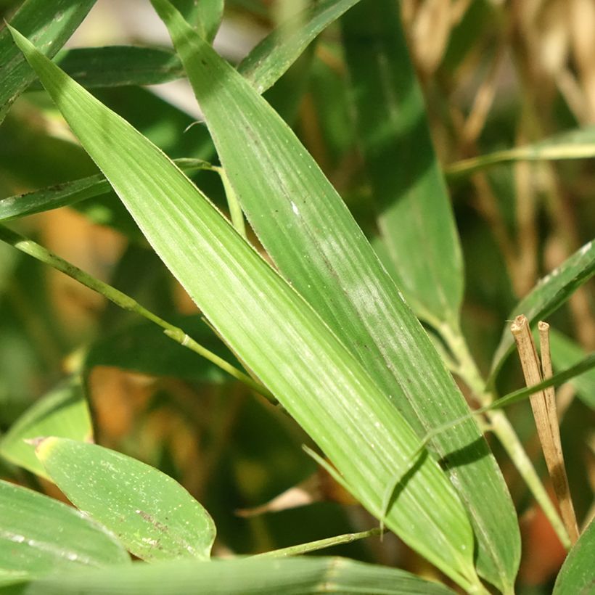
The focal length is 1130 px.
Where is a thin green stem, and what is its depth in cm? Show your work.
Position in the image: (501, 427)
Opposite edges: (442, 324), (569, 548)
Size in the image = sqrt((569 - 442)**2 + (548 - 324)**2) = 257 px
True size ~ 5.5 cm
Distance from the camera = focal length * true size / size in the image = 1130 * 5.5 / 257 = 24.2 cm
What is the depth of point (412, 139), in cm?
27.3
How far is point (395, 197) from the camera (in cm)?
27.4
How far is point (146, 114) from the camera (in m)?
0.282
